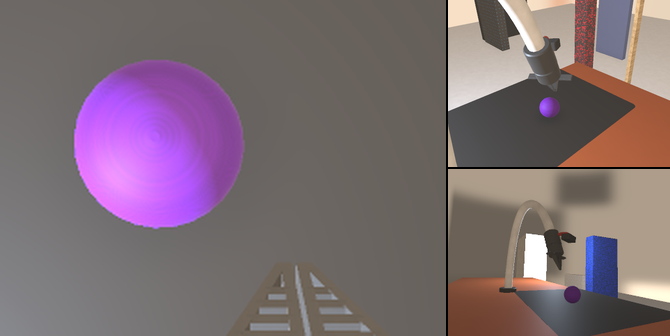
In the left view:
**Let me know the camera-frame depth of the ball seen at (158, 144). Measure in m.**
0.175

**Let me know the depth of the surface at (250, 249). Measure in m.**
0.242

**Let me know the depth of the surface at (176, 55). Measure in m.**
0.243

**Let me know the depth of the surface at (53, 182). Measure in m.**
0.238

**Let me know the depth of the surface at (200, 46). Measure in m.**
0.244

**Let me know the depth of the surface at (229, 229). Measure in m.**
0.242

